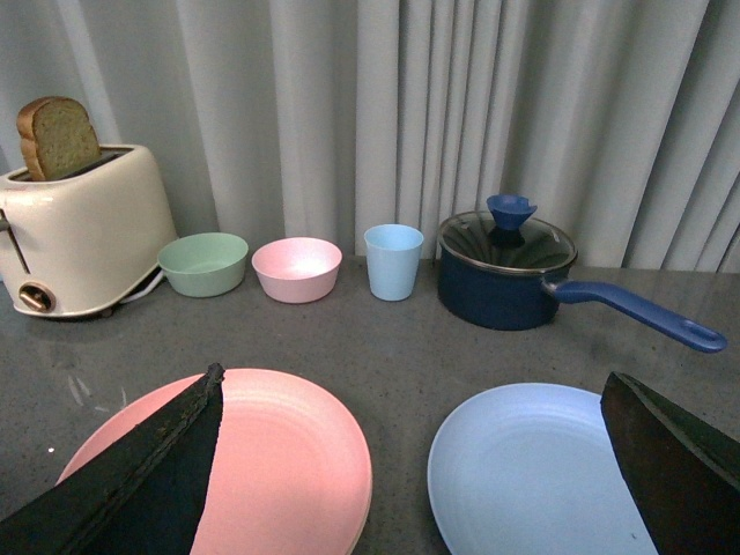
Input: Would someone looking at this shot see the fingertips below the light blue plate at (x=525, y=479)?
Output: no
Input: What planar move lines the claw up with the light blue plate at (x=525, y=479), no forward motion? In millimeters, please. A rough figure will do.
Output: right 117 mm, down 254 mm
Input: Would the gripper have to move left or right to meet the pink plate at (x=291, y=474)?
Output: left
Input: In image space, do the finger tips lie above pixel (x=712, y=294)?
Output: no
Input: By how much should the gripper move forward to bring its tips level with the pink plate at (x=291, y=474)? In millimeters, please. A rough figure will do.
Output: ~163 mm
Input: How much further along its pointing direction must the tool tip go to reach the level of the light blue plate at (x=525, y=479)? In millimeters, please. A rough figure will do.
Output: ~166 mm
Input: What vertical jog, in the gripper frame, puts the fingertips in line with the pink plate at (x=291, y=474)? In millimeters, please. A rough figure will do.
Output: down 244 mm
